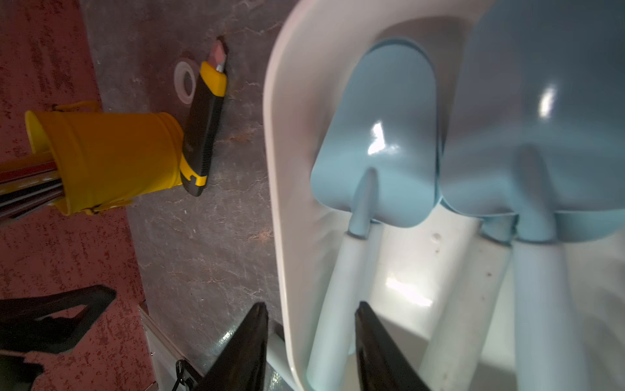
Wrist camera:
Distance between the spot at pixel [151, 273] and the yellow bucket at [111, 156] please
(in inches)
13.8
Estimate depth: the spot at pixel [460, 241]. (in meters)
0.140
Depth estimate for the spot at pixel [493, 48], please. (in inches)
3.6
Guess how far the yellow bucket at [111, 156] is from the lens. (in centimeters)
22.2
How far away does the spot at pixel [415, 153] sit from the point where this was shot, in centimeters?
12.5
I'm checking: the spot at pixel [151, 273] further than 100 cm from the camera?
Nope.
